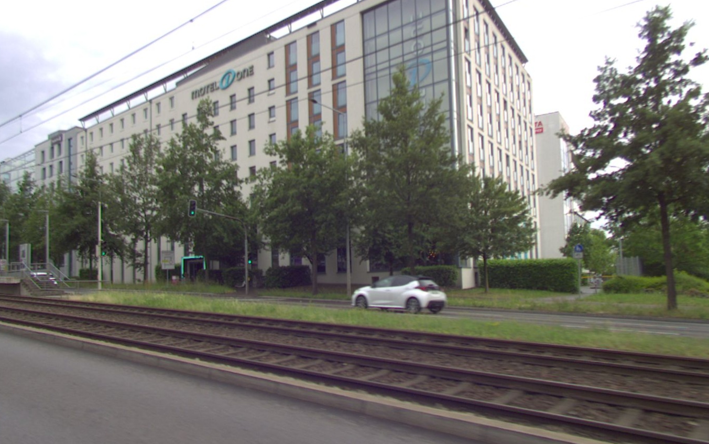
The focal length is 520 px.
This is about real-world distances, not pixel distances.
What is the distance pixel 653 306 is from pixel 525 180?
1380 inches

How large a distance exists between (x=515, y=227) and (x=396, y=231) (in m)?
8.32

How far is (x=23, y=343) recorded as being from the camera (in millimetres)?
9568

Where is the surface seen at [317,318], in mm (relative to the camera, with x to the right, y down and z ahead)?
(-1068, 2700, 14848)

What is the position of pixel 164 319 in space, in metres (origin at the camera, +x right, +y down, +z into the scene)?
(-5.69, 2.82, 15.22)

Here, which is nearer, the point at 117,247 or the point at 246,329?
the point at 246,329

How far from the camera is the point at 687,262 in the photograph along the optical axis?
44.6 m

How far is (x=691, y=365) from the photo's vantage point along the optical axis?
27.9 ft

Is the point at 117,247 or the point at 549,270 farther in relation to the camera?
the point at 117,247

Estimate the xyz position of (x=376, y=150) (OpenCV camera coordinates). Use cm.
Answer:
(111, -353, 2726)

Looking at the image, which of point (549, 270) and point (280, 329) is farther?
point (549, 270)

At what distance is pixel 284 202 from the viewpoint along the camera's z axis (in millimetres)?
31873

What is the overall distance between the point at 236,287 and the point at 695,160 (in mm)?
37197

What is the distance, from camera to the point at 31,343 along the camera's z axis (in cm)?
966

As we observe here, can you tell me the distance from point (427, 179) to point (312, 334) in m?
16.8

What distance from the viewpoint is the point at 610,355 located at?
9.21 meters

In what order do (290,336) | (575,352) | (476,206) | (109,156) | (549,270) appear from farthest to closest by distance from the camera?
1. (109,156)
2. (549,270)
3. (476,206)
4. (290,336)
5. (575,352)

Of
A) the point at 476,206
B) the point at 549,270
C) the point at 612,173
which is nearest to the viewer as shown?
the point at 612,173

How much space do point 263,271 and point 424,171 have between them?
28.2m

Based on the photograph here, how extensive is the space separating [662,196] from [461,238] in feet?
40.6

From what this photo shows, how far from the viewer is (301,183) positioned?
29745 millimetres

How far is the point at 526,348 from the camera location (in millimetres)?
10099

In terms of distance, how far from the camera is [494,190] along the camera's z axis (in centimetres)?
3429
